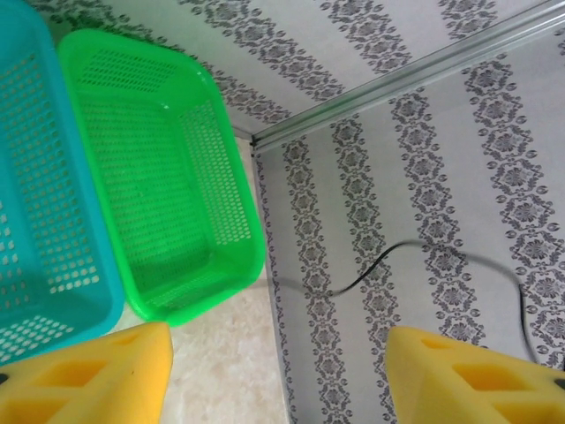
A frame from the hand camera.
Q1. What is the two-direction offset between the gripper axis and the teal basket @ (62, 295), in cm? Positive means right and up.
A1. [-24.1, -17.7]

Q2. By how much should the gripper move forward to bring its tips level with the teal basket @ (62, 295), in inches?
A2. 9.2

